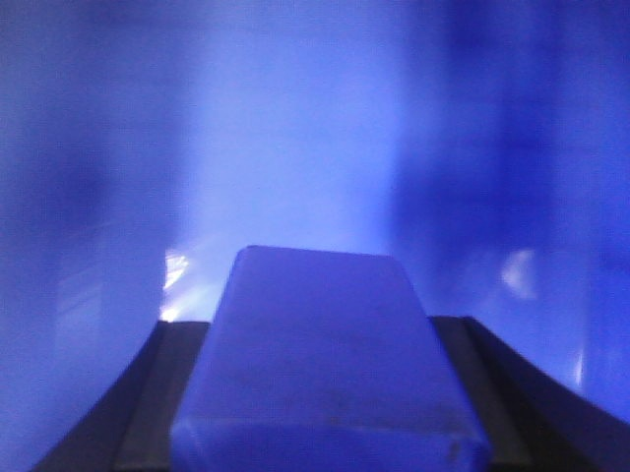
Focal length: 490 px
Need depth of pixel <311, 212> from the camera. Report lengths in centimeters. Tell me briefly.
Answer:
Around 28.0 centimetres.
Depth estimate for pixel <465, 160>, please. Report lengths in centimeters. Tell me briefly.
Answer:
Estimated at 29.3 centimetres.
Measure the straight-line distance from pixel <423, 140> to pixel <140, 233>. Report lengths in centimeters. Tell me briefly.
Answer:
The distance is about 17.4 centimetres.
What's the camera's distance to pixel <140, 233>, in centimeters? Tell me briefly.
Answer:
27.7 centimetres, roughly.
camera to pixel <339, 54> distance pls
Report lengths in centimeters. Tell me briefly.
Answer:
That's 29.5 centimetres.
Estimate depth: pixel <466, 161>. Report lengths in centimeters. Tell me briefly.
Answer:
I'd say 29.3 centimetres.
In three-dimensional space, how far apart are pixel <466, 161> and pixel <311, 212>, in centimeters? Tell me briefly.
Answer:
Best guess: 9.8 centimetres.
